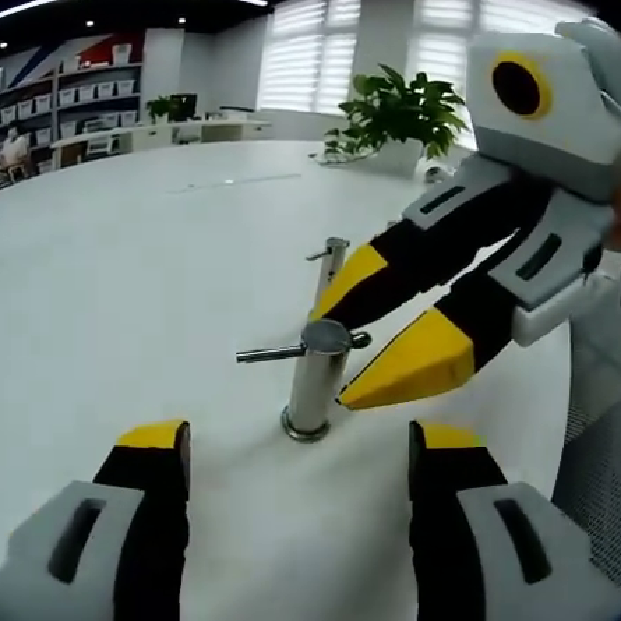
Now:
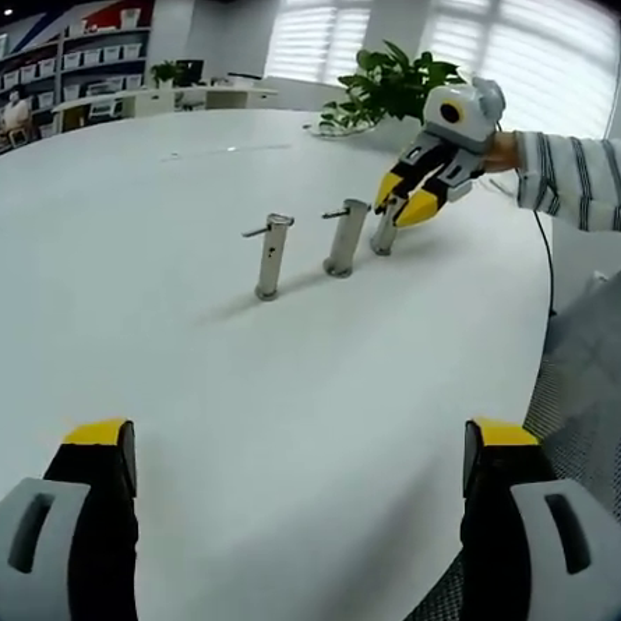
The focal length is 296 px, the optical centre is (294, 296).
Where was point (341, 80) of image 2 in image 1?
[340, 107]
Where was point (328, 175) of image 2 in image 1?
[344, 201]
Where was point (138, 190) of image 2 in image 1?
[157, 222]
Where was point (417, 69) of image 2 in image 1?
[414, 90]
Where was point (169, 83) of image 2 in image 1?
[165, 117]
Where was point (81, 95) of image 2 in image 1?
[78, 132]
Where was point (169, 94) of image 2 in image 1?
[166, 129]
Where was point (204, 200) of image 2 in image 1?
[229, 230]
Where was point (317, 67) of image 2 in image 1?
[309, 96]
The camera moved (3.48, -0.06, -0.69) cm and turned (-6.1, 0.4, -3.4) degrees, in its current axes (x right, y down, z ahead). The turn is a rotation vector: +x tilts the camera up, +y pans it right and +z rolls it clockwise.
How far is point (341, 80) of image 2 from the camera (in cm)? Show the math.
Same point in image 1: (340, 107)
Lens distortion: too large to triangulate
Depth ~ 71.9 cm
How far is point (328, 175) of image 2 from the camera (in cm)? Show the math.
Same point in image 1: (344, 201)
Lens distortion: too large to triangulate
Depth ~ 46.1 cm
